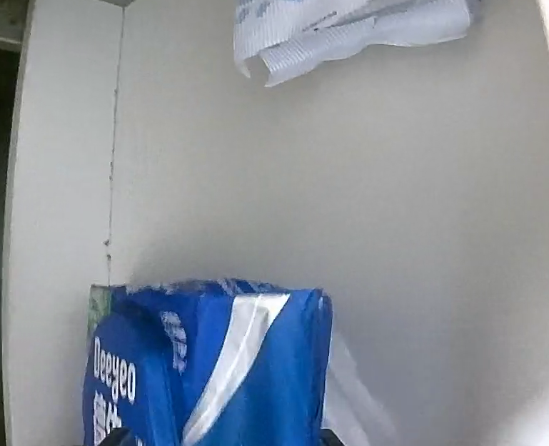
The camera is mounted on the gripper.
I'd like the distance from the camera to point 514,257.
6.6 inches
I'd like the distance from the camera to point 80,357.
12.4 inches
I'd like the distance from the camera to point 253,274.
10.0 inches
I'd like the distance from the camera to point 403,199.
7.9 inches
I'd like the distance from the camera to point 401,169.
8.0 inches
